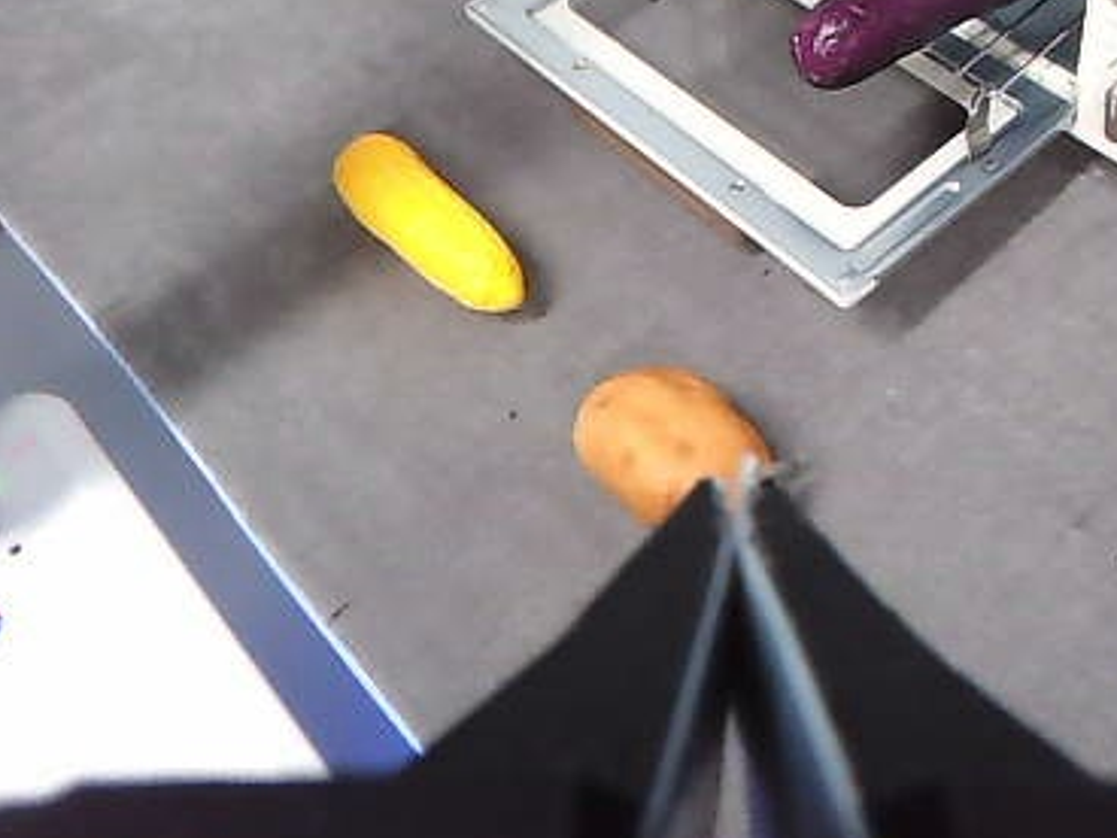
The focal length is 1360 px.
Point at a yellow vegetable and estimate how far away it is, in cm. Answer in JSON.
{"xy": [396, 192], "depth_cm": 67.7}
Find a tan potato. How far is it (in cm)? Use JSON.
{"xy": [660, 432], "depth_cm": 56.0}
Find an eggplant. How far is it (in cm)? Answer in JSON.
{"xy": [903, 7], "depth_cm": 60.6}
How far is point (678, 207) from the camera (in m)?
0.702
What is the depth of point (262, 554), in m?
0.605
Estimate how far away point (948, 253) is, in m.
0.669
